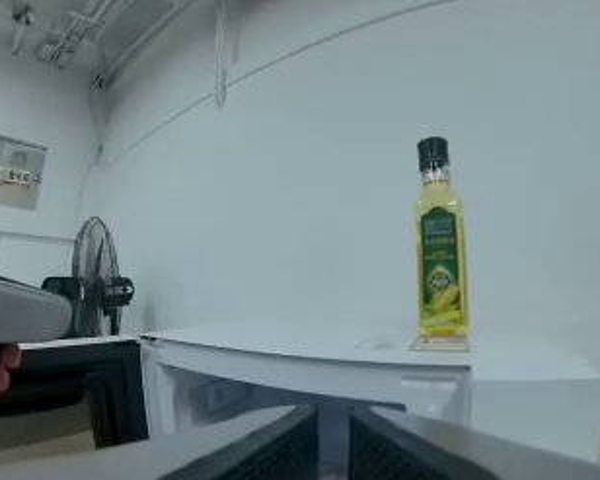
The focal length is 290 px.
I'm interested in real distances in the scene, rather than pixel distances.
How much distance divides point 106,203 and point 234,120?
1416 mm

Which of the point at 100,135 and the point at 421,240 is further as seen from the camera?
the point at 100,135

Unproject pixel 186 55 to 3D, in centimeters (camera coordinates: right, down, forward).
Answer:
(-79.0, -124.0, 179.4)

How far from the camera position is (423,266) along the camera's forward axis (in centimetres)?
26.4

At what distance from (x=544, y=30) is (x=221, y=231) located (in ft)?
4.841

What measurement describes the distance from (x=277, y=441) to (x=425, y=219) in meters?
0.243

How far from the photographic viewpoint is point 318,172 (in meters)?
1.065

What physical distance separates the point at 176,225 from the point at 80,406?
4.472 feet

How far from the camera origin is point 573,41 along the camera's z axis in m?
0.613

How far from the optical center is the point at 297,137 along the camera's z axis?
114.8 cm

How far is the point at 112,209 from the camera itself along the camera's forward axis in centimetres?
203.1

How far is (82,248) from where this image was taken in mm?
1485

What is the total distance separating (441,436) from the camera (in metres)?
0.071

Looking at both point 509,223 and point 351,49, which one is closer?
point 509,223

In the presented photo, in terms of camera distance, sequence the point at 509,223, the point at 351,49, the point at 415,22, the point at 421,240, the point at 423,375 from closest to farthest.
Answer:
the point at 423,375 → the point at 421,240 → the point at 509,223 → the point at 415,22 → the point at 351,49

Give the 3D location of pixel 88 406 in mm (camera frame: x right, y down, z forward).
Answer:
(-229, 171, 255)

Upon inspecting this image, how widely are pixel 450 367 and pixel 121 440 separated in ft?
1.135

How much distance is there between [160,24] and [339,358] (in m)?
2.655

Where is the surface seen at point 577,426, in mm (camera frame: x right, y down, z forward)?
(143, 97, 96)

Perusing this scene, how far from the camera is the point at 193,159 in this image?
1.519 m

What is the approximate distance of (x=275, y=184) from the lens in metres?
1.170

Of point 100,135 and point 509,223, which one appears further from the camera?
point 100,135

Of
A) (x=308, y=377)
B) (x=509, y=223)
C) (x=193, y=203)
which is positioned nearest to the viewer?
(x=308, y=377)
